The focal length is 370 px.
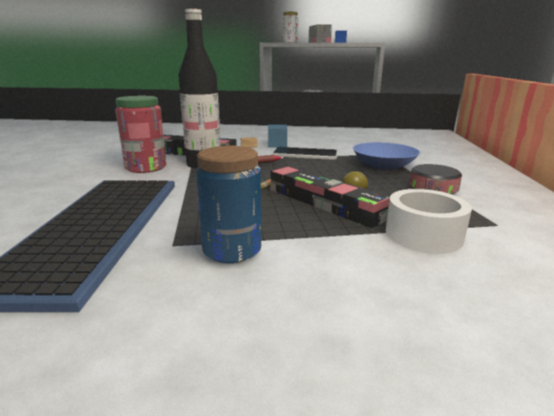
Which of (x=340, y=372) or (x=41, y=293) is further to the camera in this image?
(x=41, y=293)

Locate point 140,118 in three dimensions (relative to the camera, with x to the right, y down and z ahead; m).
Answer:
(-0.262, -0.172, 0.718)

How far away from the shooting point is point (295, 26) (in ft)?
5.61

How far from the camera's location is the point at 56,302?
348 mm

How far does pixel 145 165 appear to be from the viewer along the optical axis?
753 millimetres

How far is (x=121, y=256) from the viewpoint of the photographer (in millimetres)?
448

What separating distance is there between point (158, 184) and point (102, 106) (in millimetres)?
834

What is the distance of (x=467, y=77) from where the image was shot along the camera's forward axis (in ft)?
3.76

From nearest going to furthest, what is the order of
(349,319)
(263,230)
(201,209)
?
(349,319)
(201,209)
(263,230)

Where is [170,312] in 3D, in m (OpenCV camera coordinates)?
(-0.101, 0.099, 0.356)

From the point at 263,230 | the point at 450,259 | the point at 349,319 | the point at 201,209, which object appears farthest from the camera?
the point at 263,230

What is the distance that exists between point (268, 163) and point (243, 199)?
0.44 m

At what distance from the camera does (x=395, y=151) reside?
0.85 meters

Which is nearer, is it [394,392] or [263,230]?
[394,392]

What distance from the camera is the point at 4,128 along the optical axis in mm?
1197

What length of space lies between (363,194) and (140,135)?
1.479 feet

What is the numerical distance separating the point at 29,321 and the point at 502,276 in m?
0.48

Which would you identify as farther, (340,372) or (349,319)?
(349,319)

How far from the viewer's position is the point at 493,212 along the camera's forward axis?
58.3 centimetres

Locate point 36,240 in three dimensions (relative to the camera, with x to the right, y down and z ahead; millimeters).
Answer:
(-292, 39, 453)

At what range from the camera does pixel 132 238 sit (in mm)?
480

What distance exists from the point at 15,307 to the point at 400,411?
347mm

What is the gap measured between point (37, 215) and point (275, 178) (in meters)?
0.38
